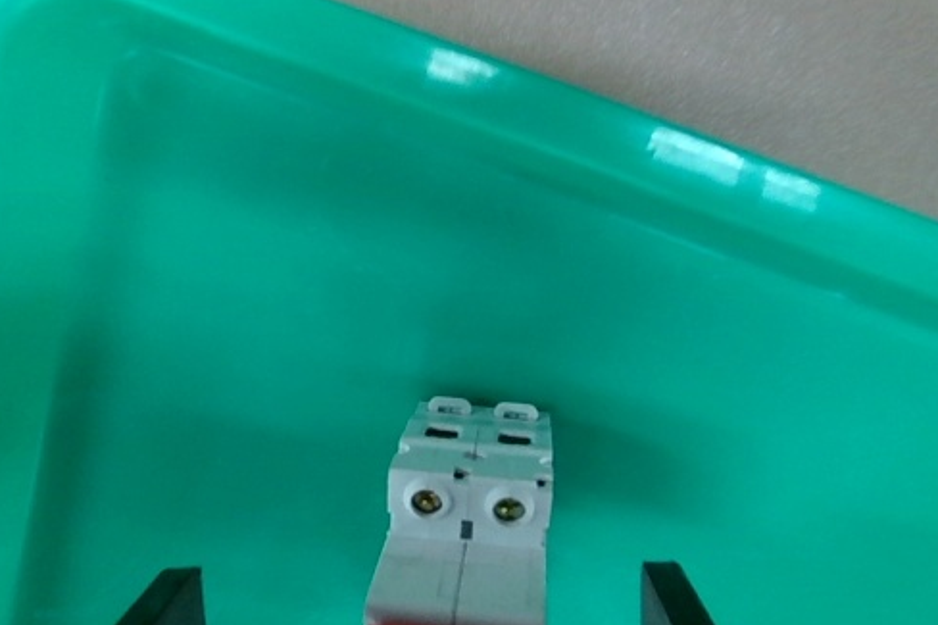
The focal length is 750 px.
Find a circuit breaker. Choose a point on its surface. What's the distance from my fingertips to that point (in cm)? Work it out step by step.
Where the fingertips would meet: pixel (422, 577), depth ≈ 16.4 cm
Circuit breaker: pixel (458, 612), depth ≈ 14.0 cm
Ahead = object depth − fingertip depth = 14.0 − 16.4 = -2.4 cm
Right of the fingertips ≈ 0.8 cm
Down from the fingertips ≈ -0.2 cm
Distance = √(ahead² + right² + down²) = √((-2.4)² + 0.8² + (-0.2)²) = 2.5 cm
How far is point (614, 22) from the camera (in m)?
0.170
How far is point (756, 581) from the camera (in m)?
0.204
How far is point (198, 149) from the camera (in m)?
0.187
